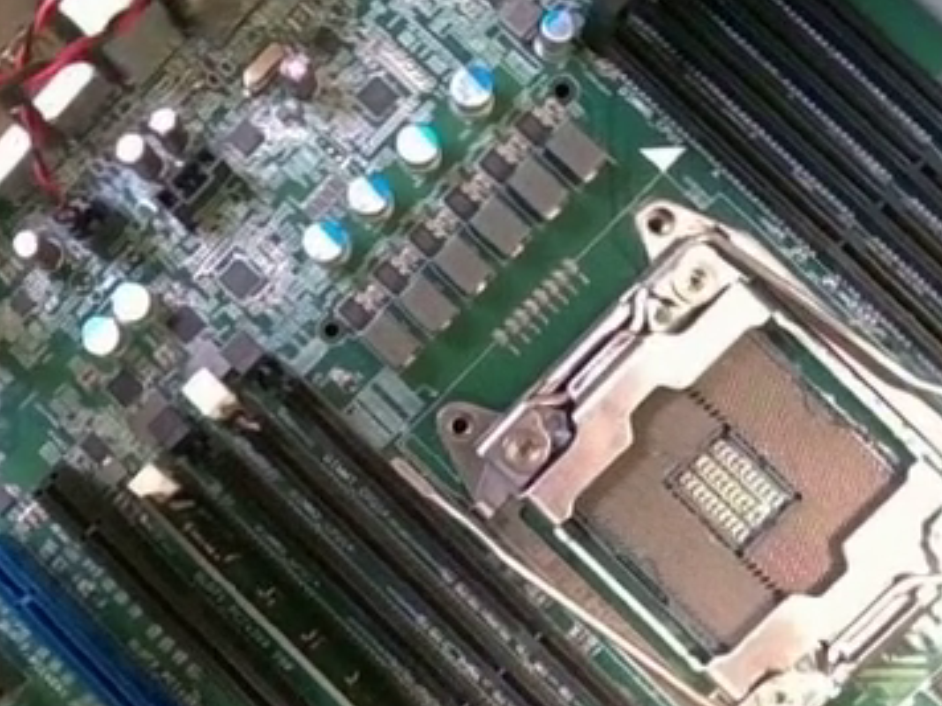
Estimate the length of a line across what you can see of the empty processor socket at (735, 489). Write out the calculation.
Physical size ≈ 8.2 cm
Endpoints: (579, 341), (890, 636)
Size in pixels = √((890 − 579)² + (636 − 341)²) = 429 px
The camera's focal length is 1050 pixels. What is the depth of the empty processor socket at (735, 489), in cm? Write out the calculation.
Distance = focal length × physical size / size in pixels = 1050 × 8.2 / 429 = 20.1 cm
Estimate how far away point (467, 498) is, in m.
0.212
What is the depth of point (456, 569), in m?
0.207
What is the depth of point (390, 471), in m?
0.208
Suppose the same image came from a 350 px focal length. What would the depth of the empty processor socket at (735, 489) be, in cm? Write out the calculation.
Distance = focal length × physical size / size in pixels = 350 × 8.2 / 429 = 6.7 cm
